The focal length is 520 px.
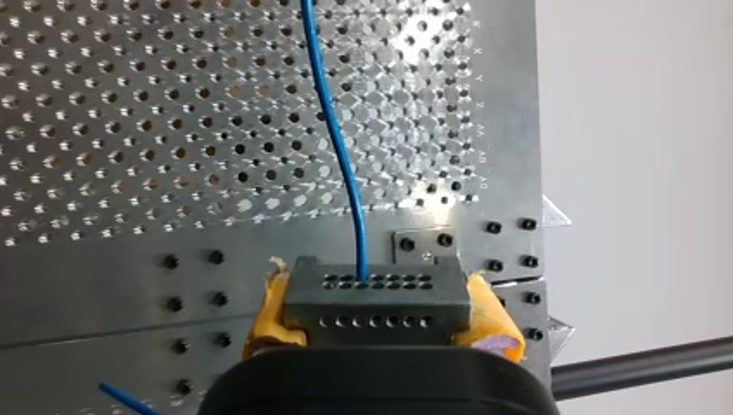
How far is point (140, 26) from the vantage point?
34.9cm

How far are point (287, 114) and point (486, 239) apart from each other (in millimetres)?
180

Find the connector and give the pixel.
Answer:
(376, 293)

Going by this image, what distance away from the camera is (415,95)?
0.390 m

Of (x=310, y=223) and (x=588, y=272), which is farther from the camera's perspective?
(x=588, y=272)

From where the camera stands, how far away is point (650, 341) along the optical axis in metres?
0.491

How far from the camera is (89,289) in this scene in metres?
0.355

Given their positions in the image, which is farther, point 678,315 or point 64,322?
point 678,315

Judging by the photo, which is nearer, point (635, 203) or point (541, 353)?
point (541, 353)

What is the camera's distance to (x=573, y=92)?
44.4 centimetres

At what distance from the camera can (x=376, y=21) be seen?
0.379 meters

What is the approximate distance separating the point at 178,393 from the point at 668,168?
44.9 cm

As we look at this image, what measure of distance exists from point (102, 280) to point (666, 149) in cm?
47.2

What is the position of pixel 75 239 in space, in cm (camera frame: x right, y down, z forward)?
(-19.7, 1.2, 35.2)

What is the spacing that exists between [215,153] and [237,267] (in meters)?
0.082

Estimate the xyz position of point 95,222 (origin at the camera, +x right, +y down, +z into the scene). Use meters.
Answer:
(-0.185, 0.000, 0.355)

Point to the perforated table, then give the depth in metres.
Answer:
(130, 111), 0.355 metres

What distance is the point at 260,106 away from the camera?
36.8 cm

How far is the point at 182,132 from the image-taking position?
1.179 feet
